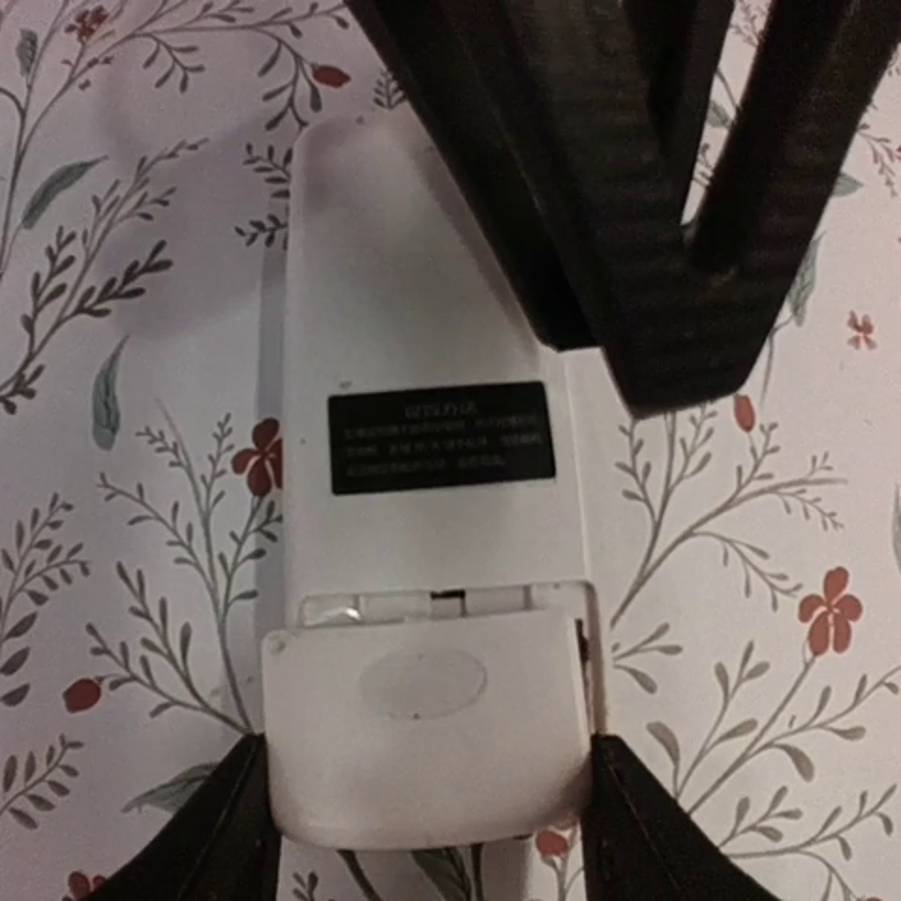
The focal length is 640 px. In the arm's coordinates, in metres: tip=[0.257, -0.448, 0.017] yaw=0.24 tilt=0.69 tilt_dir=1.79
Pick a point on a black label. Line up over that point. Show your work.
Black label: at (470, 432)
Going straight down, the gripper lands at: (432, 772)
Offset right in the picture ≈ 0.007 m
Offset up in the picture ≈ 0.056 m
Picture right, in the arm's axes = (cos(yaw), sin(yaw)) = (cos(0.24), sin(0.24)) = (0.971, 0.238)
Picture up, in the arm's axes = (-sin(yaw), cos(yaw)) = (-0.238, 0.971)
Move = offset right · picture right + offset up · picture up = 0.007 · (0.971, 0.238) + 0.056 · (-0.238, 0.971) = (-0.007, 0.056) m
New position = tip + move = (0.257, -0.448) + (-0.007, 0.056) = (0.250, -0.392) m
Length of the move = √((-0.007)² + 0.056²) = 0.056 m
Lined up to begin with (within 0.02 m)? 0.056 ≥ 0.02, so no
